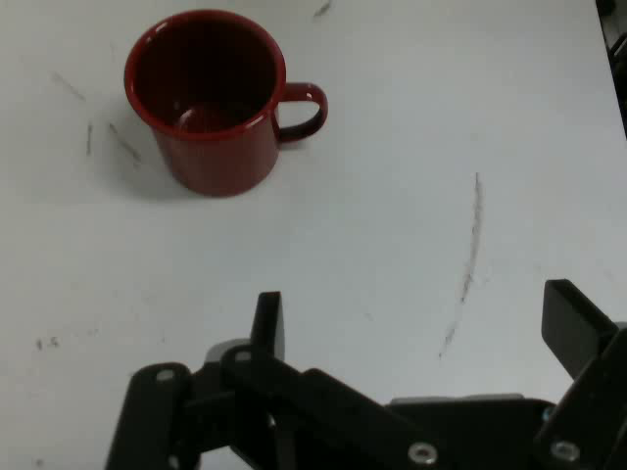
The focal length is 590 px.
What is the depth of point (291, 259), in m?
0.426
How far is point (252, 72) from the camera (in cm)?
42.7
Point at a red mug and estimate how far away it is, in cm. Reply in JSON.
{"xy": [207, 104], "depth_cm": 46.6}
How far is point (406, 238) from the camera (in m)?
0.437
